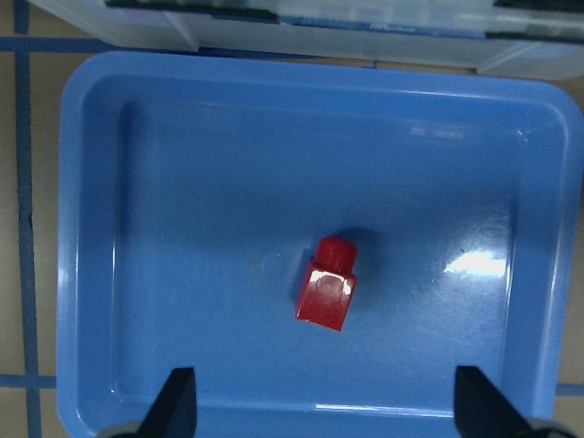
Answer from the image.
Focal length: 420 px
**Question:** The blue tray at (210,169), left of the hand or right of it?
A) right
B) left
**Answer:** B

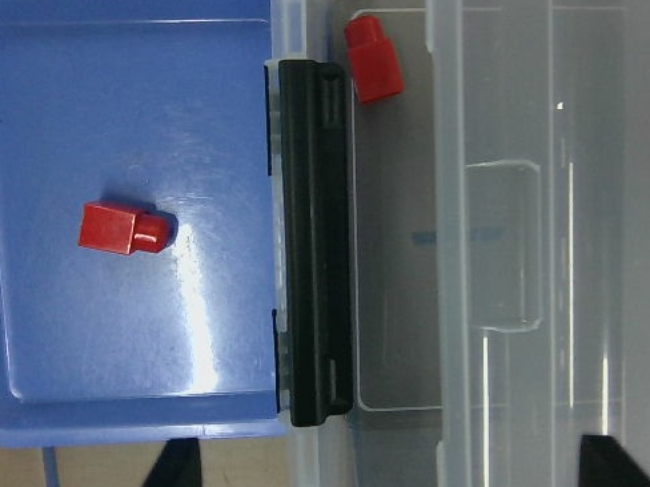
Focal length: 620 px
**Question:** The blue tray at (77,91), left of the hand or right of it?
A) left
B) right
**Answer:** A

